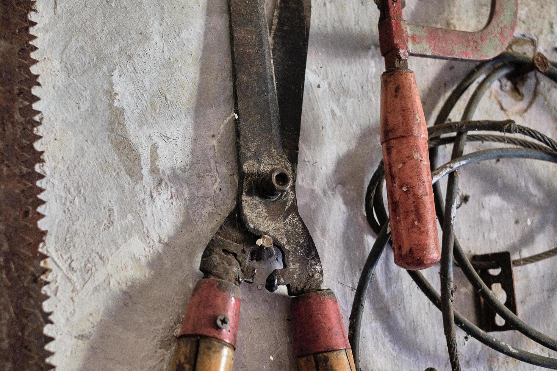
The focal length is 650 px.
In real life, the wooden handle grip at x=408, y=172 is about 115 mm long.
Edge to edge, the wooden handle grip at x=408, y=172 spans 26 mm.
